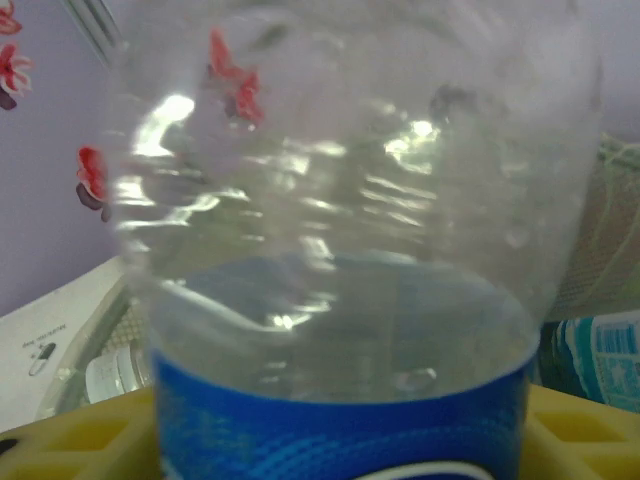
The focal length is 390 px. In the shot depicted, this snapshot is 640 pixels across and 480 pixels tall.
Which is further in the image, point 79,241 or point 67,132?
point 79,241

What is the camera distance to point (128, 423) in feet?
0.227

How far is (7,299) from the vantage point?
532 millimetres

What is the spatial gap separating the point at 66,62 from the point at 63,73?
15mm

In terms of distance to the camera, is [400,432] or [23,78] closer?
[400,432]

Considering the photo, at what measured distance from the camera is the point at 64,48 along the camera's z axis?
50.8cm

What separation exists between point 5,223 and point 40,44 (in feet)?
0.771

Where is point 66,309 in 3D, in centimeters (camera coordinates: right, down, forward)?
(-32.3, 8.7, 48.6)

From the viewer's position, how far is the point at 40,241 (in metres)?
0.544

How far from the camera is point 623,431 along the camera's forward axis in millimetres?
62

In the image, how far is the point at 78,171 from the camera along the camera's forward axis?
0.561 m

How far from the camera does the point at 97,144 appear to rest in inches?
22.45

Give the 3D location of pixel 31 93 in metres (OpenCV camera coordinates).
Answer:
(-0.374, -0.189, 0.495)

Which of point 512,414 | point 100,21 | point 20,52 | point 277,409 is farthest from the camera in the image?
point 100,21

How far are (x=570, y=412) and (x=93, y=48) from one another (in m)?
0.657

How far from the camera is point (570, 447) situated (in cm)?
5.8

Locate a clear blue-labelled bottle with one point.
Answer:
(340, 300)

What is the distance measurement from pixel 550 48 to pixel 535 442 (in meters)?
0.184
